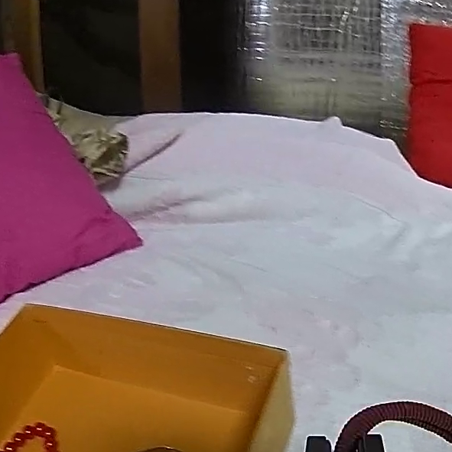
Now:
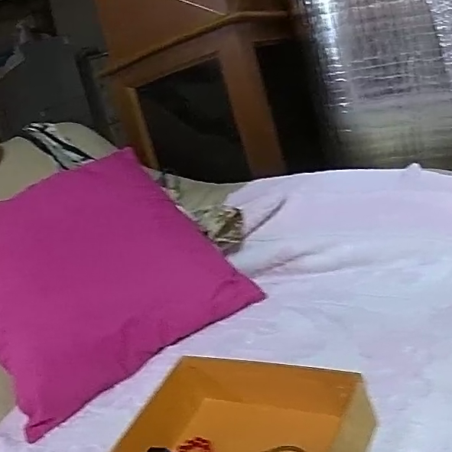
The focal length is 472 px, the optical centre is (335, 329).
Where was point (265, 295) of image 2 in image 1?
[141, 242]
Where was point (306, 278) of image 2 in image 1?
[191, 227]
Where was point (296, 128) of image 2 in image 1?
[200, 73]
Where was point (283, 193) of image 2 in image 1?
[178, 128]
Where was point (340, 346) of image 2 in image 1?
[235, 312]
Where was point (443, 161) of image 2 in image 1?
[358, 126]
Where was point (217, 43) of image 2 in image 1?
out of view
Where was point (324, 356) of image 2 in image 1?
[214, 322]
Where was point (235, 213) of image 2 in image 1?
[121, 140]
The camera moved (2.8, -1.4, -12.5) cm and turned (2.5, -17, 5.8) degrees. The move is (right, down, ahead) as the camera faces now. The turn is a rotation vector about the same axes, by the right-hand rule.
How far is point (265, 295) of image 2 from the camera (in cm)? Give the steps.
Same point in image 1: (141, 242)
Lens distortion: too large to triangulate
Depth by eye ≈ 69.5 cm
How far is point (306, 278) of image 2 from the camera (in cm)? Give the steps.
Same point in image 1: (191, 227)
Lens distortion: too large to triangulate
Depth by eye ≈ 72.1 cm
